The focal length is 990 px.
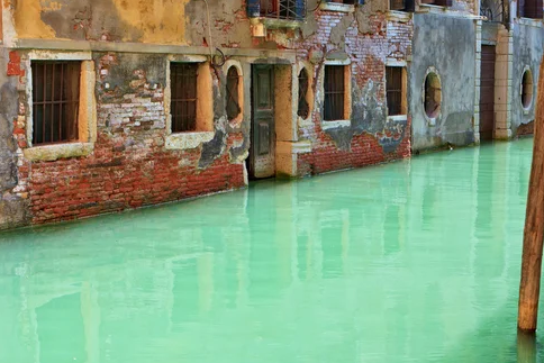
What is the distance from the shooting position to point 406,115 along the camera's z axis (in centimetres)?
1805

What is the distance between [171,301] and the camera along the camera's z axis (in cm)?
730

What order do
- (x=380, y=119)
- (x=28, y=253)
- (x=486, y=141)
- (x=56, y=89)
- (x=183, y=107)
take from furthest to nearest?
1. (x=486, y=141)
2. (x=380, y=119)
3. (x=183, y=107)
4. (x=56, y=89)
5. (x=28, y=253)

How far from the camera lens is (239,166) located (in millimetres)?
13655

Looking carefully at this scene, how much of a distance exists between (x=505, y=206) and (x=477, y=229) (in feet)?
6.04

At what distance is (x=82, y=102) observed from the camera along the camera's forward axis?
11.0 m

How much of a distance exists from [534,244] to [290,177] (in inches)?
354

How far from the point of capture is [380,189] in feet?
45.0

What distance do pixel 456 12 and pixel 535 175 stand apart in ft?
47.4

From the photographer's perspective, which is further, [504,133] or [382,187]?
[504,133]

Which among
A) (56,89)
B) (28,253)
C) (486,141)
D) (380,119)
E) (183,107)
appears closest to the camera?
(28,253)

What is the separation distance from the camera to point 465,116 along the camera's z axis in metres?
20.6

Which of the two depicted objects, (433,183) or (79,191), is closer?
(79,191)

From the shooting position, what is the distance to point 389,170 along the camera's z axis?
53.3 feet

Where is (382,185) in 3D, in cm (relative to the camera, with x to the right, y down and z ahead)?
(158, 6, 1410)

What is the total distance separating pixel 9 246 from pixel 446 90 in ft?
40.1

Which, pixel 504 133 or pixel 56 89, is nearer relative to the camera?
pixel 56 89

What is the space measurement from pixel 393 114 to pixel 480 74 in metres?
4.32

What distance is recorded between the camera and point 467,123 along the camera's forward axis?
20693mm

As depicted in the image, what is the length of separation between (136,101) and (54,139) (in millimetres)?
1282

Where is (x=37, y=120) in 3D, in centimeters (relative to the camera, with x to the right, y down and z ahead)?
(-249, -65, 1053)

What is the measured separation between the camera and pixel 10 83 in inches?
394

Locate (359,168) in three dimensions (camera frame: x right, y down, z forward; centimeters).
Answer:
(146, -23, 1659)
